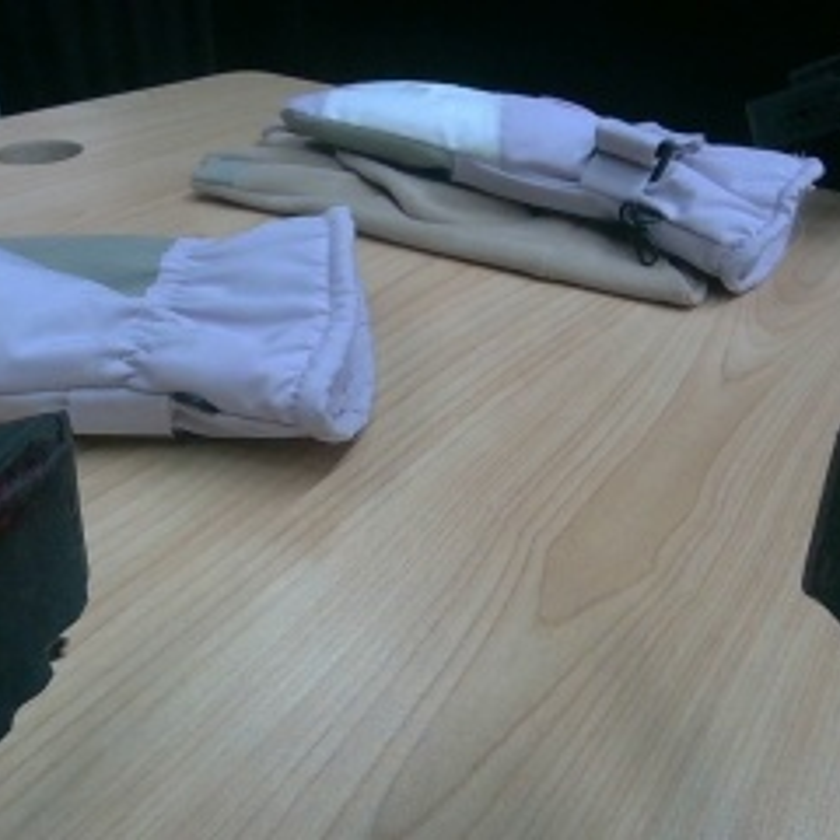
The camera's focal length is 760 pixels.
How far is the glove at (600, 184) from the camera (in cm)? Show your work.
Actual size ≈ 23.1 cm
Edges: (284, 111), (788, 228)
Apparent size = √((788 − 284)² + (228 − 111)²) = 517 px
Distance from the camera = focal length × actual size ÷ apparent size = 760 × 23.1 ÷ 517 = 34.0 cm
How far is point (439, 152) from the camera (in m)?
0.335
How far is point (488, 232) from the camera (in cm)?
32.1
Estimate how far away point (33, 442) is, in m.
0.080
